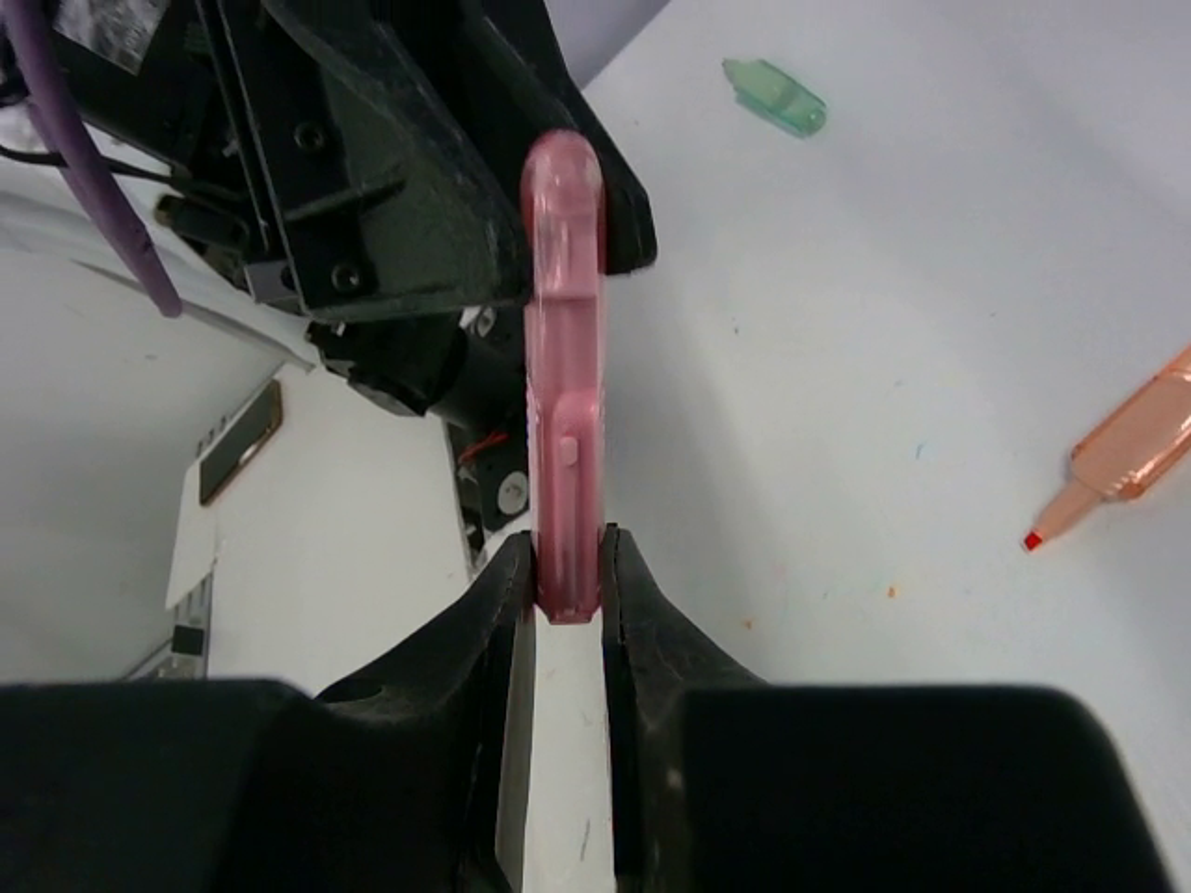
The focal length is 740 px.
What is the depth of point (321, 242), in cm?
16.5
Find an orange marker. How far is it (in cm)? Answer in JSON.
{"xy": [1143, 438], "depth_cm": 26.1}
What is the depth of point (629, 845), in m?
0.064
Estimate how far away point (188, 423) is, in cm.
94.1
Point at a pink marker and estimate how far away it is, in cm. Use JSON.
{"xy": [564, 181], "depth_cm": 11.4}
